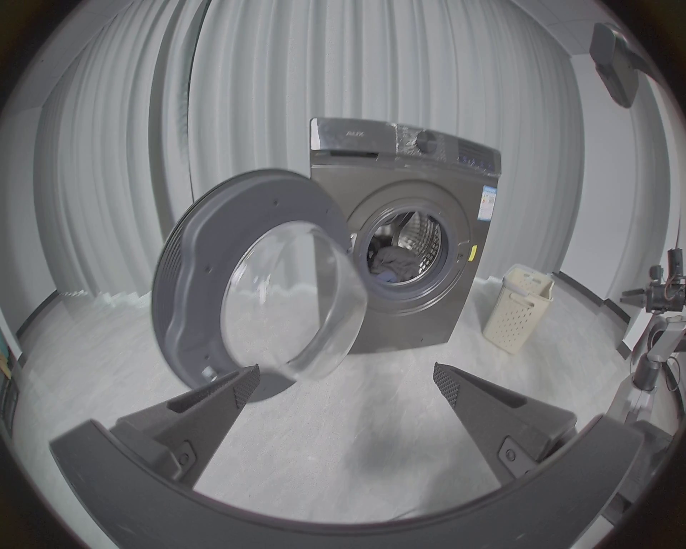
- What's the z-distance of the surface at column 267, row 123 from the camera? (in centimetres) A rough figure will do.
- 72 cm
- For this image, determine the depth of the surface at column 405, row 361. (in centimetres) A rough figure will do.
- 73 cm
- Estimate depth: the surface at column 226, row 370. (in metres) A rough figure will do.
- 0.23 m
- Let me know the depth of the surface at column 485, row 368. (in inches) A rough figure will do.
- 25 in
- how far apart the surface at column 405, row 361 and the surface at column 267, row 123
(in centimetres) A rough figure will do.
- 128 cm
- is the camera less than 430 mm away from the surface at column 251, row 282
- yes
